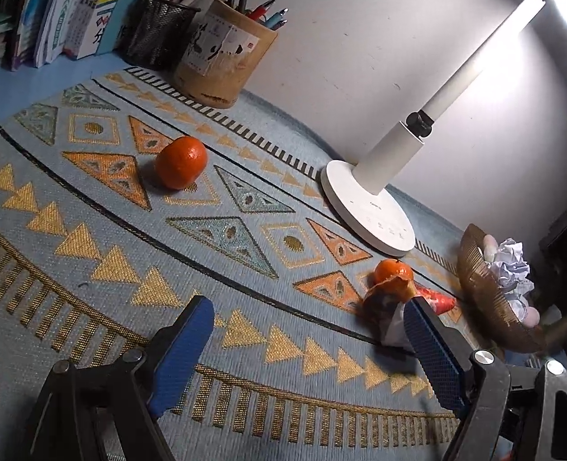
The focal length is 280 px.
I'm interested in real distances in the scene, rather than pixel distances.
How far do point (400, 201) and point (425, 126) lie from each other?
0.551 ft

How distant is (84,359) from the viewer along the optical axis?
0.09 m

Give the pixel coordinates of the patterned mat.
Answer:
(83, 238)

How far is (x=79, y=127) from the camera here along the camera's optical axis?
0.567 feet

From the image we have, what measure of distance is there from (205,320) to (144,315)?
4.5cm

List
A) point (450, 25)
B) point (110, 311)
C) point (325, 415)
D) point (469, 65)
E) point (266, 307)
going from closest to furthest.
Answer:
1. point (110, 311)
2. point (325, 415)
3. point (266, 307)
4. point (469, 65)
5. point (450, 25)

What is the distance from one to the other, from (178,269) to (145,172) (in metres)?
0.09

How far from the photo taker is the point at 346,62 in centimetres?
33.4

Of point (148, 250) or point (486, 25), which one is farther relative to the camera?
point (486, 25)

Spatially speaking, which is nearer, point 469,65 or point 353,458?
point 353,458

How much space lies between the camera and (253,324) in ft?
0.53

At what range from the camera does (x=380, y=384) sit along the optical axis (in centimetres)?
17.7

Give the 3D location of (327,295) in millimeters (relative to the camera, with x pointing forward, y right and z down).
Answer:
(214, 34, 51)

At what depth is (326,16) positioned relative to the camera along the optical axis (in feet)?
0.97

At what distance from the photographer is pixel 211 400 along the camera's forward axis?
11.6cm

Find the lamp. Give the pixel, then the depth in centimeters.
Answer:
(373, 211), 33.1 centimeters

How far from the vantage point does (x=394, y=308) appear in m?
0.20

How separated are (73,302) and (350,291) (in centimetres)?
20.7

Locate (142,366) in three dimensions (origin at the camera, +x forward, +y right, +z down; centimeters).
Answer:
(6.9, -4.3, 4.1)
